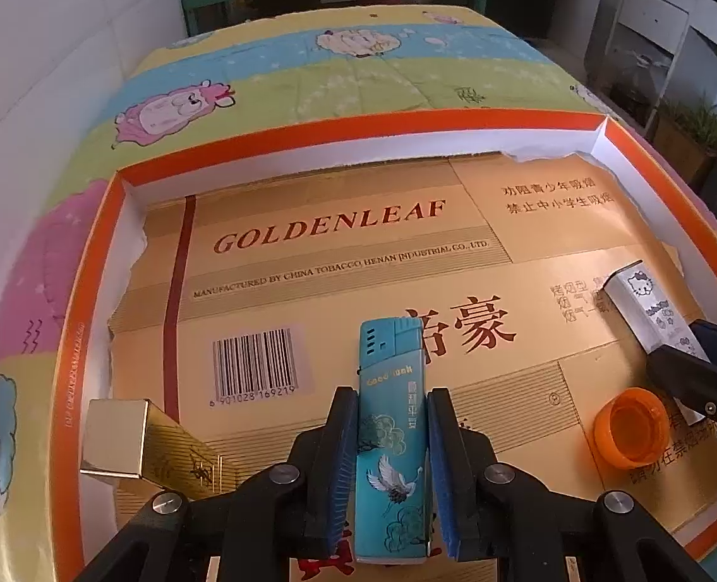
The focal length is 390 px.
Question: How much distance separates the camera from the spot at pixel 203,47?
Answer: about 395 millimetres

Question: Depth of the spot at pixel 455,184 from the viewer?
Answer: about 199 millimetres

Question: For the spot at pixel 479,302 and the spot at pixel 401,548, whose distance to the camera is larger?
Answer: the spot at pixel 479,302

